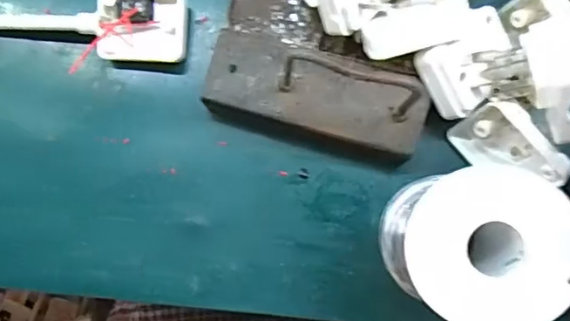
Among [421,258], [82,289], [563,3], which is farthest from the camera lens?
[82,289]

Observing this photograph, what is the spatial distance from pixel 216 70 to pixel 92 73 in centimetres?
7.7

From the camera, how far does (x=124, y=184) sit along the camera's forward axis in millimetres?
296

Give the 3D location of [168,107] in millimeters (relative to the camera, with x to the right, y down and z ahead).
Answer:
(-65, -29, 295)

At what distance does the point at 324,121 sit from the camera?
0.275 m

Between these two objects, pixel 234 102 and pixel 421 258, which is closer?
pixel 421 258

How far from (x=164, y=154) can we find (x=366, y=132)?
11.0 centimetres

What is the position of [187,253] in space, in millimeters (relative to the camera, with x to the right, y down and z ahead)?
(-54, 51, 289)

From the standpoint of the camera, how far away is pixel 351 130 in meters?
0.274

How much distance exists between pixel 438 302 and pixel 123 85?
0.198 m

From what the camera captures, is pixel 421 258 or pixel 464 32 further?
pixel 464 32

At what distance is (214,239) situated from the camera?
0.290 metres

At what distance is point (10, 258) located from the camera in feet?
0.960

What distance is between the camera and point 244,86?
27.7 cm

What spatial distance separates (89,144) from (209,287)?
10.7cm

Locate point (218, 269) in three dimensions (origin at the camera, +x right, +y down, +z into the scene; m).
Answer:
(-0.037, 0.059, 0.288)

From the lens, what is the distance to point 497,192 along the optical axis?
22.9 centimetres

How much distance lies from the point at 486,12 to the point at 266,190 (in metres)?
0.138

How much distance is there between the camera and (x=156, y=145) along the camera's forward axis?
29.5cm

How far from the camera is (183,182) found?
0.963ft

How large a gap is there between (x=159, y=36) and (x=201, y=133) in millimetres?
57

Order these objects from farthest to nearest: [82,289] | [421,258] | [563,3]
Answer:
[82,289] > [563,3] > [421,258]
